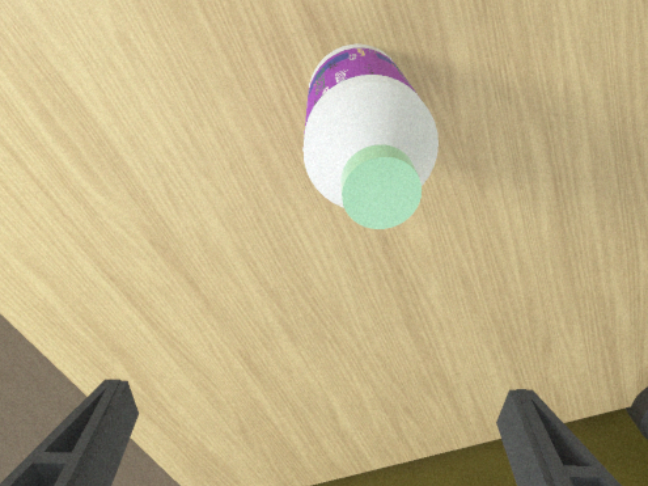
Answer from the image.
Query: Give me the depth of the point at <553, 70>.
Result: The depth of the point at <553, 70> is 29.4 centimeters.
Query: Nearer to camera: the point at <444, 71>, or the bottle located at <368, 135>?
Result: Of the point at <444, 71> and the bottle located at <368, 135>, nearest the camera position is the bottle located at <368, 135>.
Query: Along the viewing direction, how far away is the point at <567, 46>?
Result: The distance from the camera to the point at <567, 46> is 28.7 centimeters.
Query: Identify the one closer to the camera: the point at <53, 189> or the point at <373, 347>.
Result: Between the point at <373, 347> and the point at <53, 189>, the nearer to the camera turns out to be the point at <53, 189>.
Query: how far past the point at <241, 110> is the point at <507, 291>, depth-wise
Result: Behind the point at <241, 110>, at a greater camera distance, sits the point at <507, 291>, by 8.1 centimeters.
